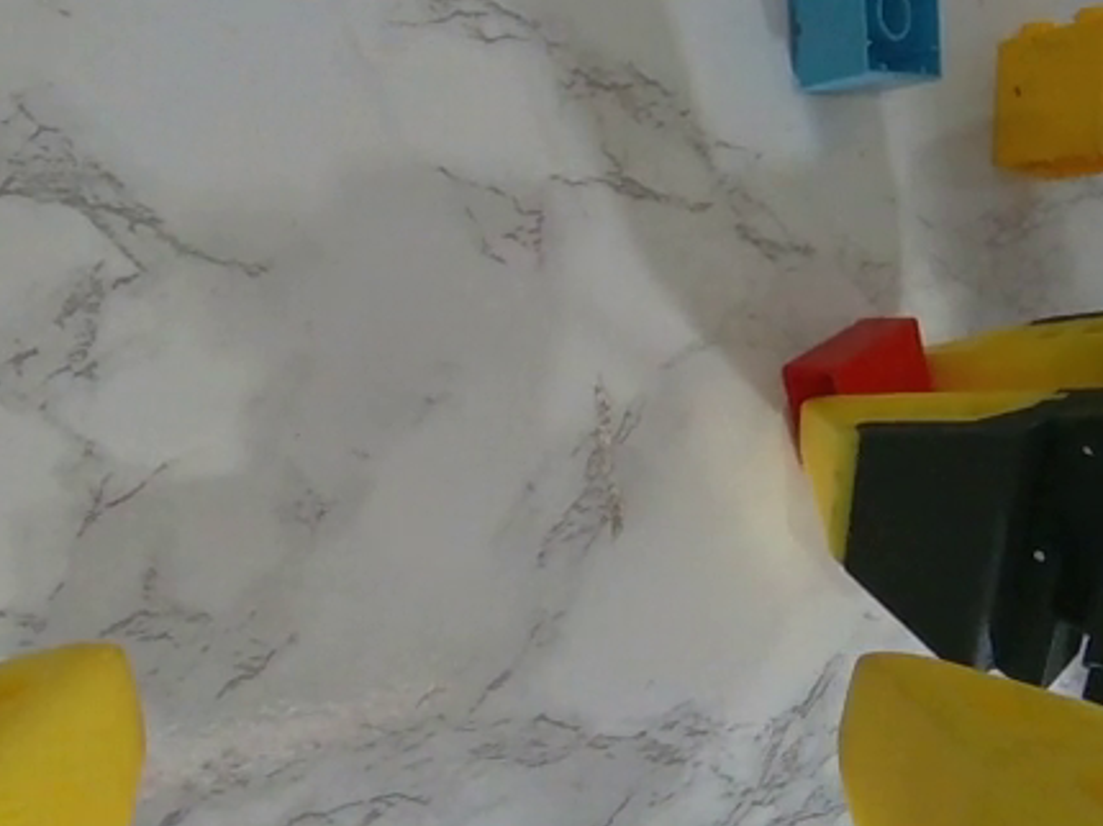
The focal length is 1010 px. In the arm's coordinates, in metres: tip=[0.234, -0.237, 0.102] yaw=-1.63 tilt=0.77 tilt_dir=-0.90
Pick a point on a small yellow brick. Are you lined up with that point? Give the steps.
Small yellow brick: pixel (1073, 91)
Going straight down, the gripper lands at: (176, 546)
Offset right in the picture ≈ 0.250 m
Offset up in the picture ≈ 0.110 m
Picture right, in the arm's axes = (cos(yaw), sin(yaw)) = (cos(-1.63), sin(-1.63)) = (-0.059, -0.998)
Picture up, in the arm's axes = (-sin(yaw), cos(yaw)) = (0.998, -0.059)
Move = offset right * picture right + offset up * picture up = 0.250 * (-0.059, -0.998) + 0.110 * (0.998, -0.059) = (0.095, -0.256) m
New position = tip + move = (0.234, -0.237) + (0.095, -0.256) = (0.329, -0.493) m
Distance to move = sqrt(0.095^2 + (-0.256)^2) = 0.273 m
Lined up (within 0.02 m)? 0.273 >= 0.02, so no
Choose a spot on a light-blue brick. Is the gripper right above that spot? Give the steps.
Light-blue brick: pixel (865, 14)
Going straight down, the gripper lands at: (176, 546)
Offset right in the picture ≈ 0.157 m
Offset up in the picture ≈ 0.115 m
Picture right, in the arm's axes = (cos(yaw), sin(yaw)) = (cos(-1.63), sin(-1.63)) = (-0.059, -0.998)
Picture up, in the arm's axes = (-sin(yaw), cos(yaw)) = (0.998, -0.059)
Move = offset right * picture right + offset up * picture up = 0.157 * (-0.059, -0.998) + 0.115 * (0.998, -0.059) = (0.106, -0.163) m
New position = tip + move = (0.234, -0.237) + (0.106, -0.163) = (0.340, -0.400) m
Distance to move = sqrt(0.106^2 + (-0.163)^2) = 0.194 m
Lined up (within 0.02 m)? 0.194 >= 0.02, so no
